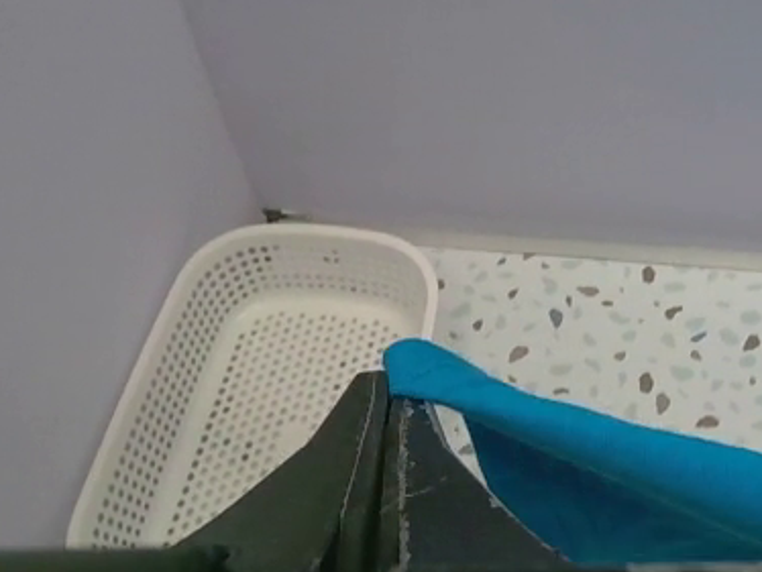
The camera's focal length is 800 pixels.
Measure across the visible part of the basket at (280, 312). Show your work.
Real size ≈ 32.4 cm
Edges: (80, 496), (381, 234)
Size in pixels = √((381 - 80)² + (496 - 234)²) = 399 px
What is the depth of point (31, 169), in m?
0.52
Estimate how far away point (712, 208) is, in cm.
75.2
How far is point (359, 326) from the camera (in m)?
0.76
